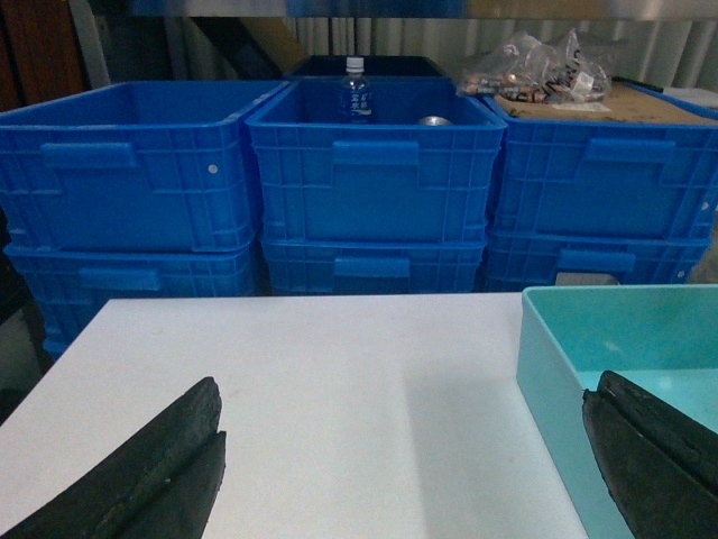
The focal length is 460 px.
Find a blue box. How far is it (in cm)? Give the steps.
Pixel: (395, 180)
Endpoints: (259, 160), (493, 160)
Size in the image = 493 - 259 = 234 px
True size ≈ 28.9 cm
Depth = focal length * true size / size in the image = 460 * 28.9 / 234 = 56.8 cm
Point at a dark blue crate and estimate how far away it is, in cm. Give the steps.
Pixel: (572, 179)
Endpoints: (597, 236), (602, 123)
Size in the image = sqrt((602 - 597)^2 + (236 - 123)^2) = 113 px
True size ≈ 15.8 cm
Depth = focal length * true size / size in the image = 460 * 15.8 / 113 = 64.3 cm
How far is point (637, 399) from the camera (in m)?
0.087
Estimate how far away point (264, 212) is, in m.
0.606
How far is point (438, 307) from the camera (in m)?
0.575
